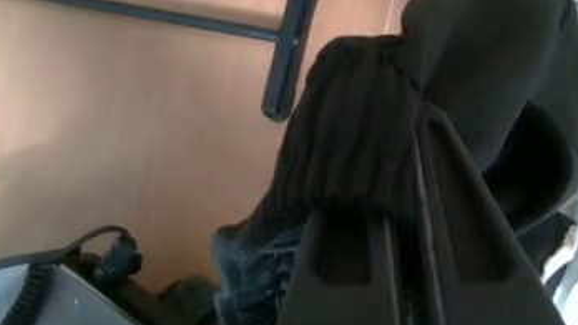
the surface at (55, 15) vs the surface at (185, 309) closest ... The surface at (185, 309)
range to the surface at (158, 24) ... 91 cm
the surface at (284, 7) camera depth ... 85 cm
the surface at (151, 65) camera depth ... 91 cm
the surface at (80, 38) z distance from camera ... 94 cm
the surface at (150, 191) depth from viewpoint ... 89 cm
